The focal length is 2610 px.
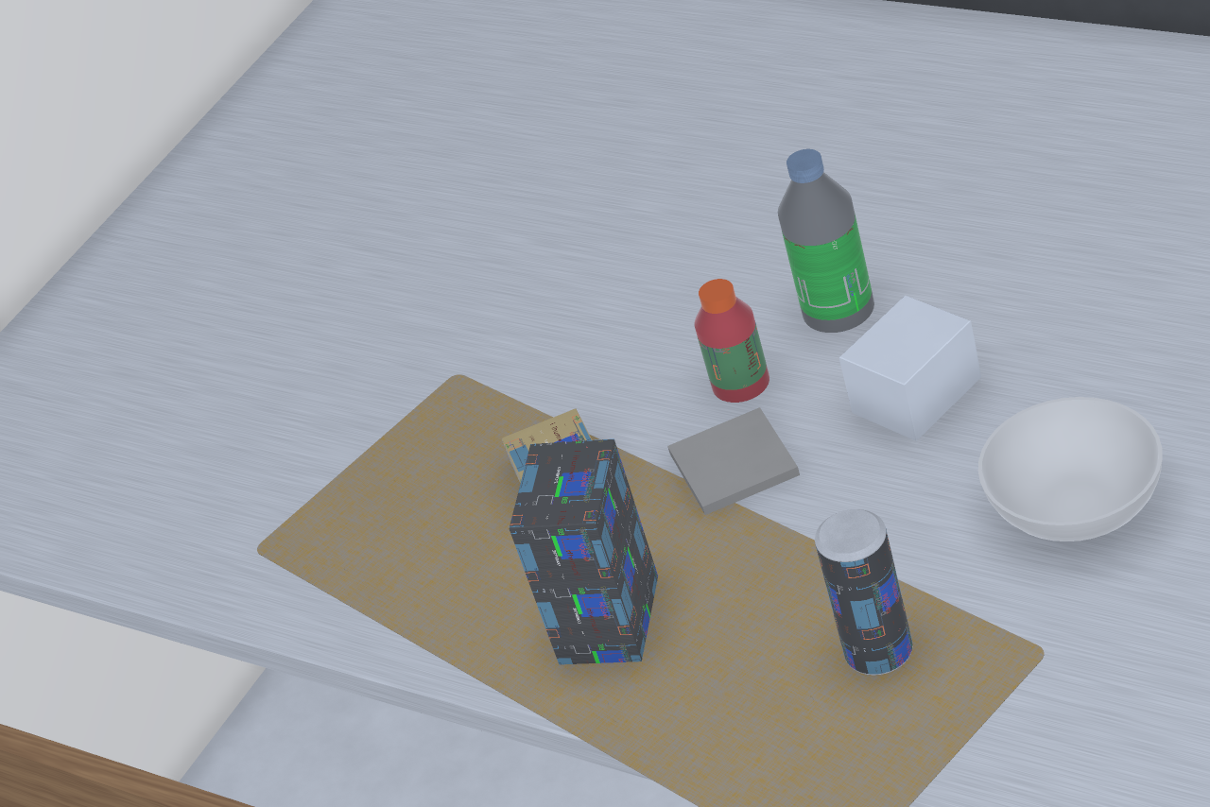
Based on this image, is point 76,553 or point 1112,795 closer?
point 1112,795

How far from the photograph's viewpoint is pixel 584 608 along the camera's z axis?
2.021 meters

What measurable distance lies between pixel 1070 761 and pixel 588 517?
1.300ft

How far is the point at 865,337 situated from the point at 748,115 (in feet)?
1.483

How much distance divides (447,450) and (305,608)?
0.663 ft

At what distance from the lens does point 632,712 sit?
6.622 feet

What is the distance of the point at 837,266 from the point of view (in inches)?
88.33

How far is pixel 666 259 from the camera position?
7.952 feet

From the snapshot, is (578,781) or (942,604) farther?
(578,781)

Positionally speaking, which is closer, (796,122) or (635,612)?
(635,612)

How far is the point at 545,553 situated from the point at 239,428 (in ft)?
1.657

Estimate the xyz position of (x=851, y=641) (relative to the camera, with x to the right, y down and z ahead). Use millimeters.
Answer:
(185, 179, 1965)

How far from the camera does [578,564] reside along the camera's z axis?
1988 mm

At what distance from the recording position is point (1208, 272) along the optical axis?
2235 mm

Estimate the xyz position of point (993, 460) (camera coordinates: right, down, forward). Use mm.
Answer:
(310, 46, 2078)

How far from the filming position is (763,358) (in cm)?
224.7

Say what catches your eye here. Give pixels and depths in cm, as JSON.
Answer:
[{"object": "bowl", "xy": [1071, 468], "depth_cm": 209.4}, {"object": "box", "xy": [910, 367], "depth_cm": 213.7}]

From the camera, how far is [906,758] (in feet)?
6.304
